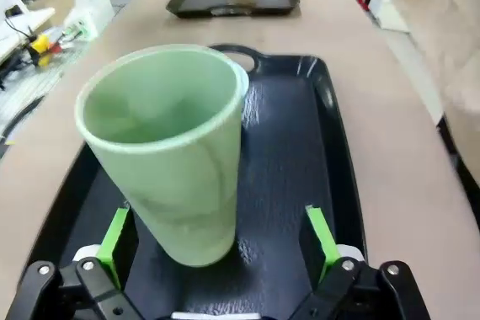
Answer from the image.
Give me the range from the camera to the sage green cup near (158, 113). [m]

about 0.202 m

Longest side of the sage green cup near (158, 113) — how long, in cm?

about 11.9 cm

